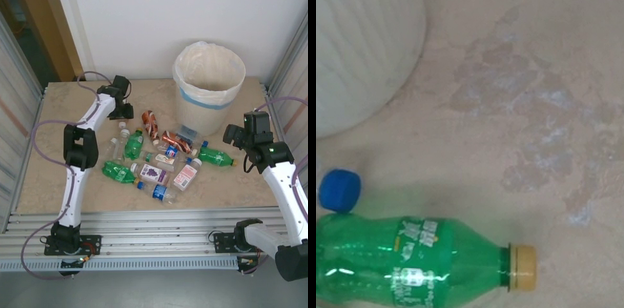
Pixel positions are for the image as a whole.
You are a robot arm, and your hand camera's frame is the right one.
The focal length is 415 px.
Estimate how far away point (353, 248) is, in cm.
27.5
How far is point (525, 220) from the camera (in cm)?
32.3
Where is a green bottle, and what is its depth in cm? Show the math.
Location: (408, 265)
Opposite edges: (402, 307), (408, 217)
Apparent span = √((408 − 402)² + (307 − 217)²) = 90 px
Physical span ≈ 5.7 cm
Distance from the camera = focal length × physical span / apparent span = 415 × 5.7 / 90 = 26.3 cm
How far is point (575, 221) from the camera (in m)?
0.319
